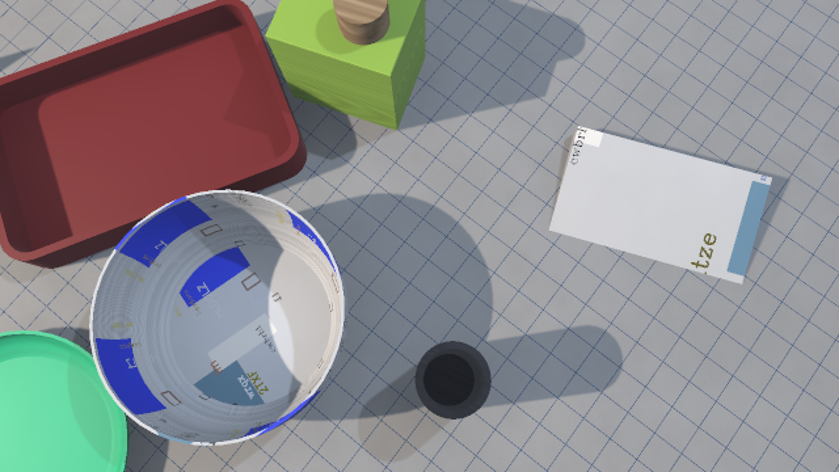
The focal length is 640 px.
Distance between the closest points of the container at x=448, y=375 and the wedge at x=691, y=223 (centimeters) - 8.9 cm
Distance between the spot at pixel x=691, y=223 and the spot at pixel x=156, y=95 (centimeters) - 34.0 cm
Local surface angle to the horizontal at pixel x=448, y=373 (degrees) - 0 degrees
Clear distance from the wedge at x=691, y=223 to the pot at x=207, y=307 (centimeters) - 12.9 cm
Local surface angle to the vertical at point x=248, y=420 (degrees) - 21 degrees
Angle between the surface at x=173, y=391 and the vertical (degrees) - 23 degrees
